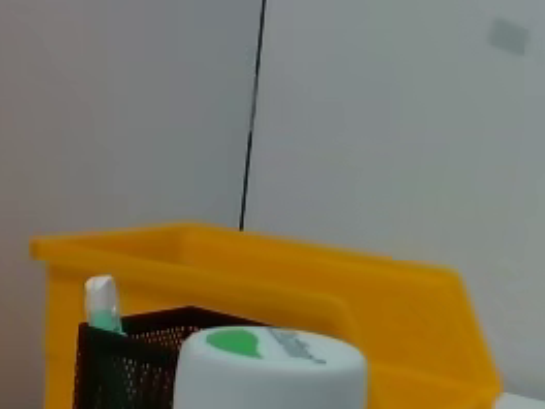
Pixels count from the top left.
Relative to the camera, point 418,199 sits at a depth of 37.1 inches.
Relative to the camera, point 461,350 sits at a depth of 26.6 inches.
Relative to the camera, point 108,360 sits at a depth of 19.9 inches.
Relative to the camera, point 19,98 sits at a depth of 28.9 inches.
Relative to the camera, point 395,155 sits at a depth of 37.3 inches.
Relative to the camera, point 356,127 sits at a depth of 37.7 inches.
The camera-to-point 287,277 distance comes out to 28.4 inches.
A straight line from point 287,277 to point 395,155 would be 10.0 inches long.
